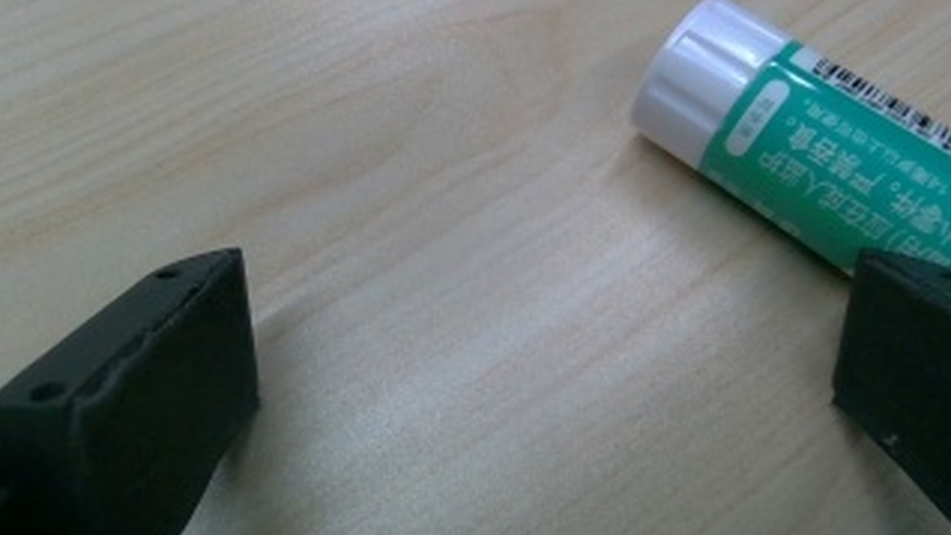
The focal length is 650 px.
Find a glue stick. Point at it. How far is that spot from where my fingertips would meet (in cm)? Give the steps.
Where the fingertips would meet: pixel (534, 279), depth ≈ 11.4 cm
Glue stick: pixel (877, 177), depth ≈ 9.5 cm
Forward = object depth - fingertip depth = 9.5 - 11.4 = -1.9 cm
Right of the fingertips ≈ 4.9 cm
Down from the fingertips ≈ -1.6 cm
Total distance = sqrt(forward^2 + right^2 + down^2) = sqrt((-1.9)^2 + 4.9^2 + (-1.6)^2) = 5.5 cm
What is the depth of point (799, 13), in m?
0.139
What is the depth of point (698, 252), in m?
0.114
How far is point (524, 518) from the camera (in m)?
0.096
